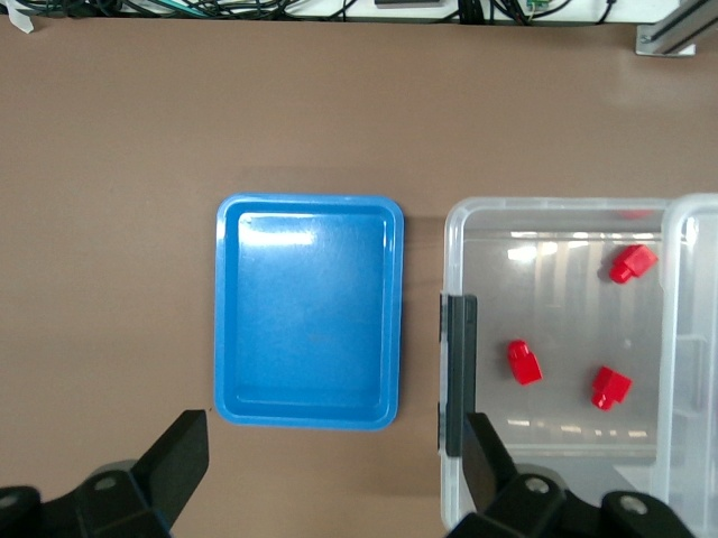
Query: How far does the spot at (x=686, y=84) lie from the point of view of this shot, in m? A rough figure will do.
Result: around 0.62 metres
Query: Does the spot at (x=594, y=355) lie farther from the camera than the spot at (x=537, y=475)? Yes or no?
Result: yes
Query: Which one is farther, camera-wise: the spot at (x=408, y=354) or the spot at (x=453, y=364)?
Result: the spot at (x=408, y=354)
